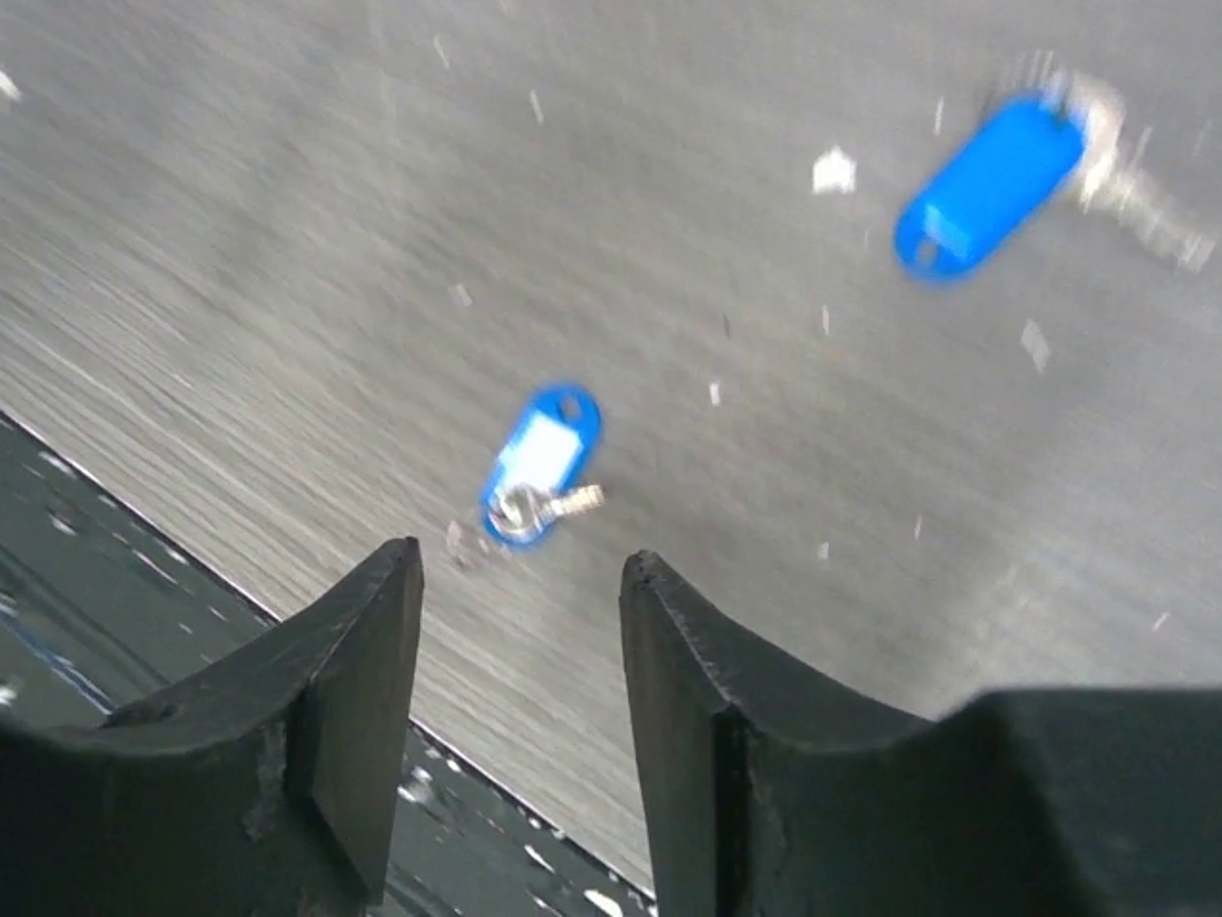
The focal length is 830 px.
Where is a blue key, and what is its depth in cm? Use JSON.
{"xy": [1012, 163], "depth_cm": 19.4}
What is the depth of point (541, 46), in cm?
23.2
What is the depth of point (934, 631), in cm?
20.6
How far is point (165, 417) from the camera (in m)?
0.271
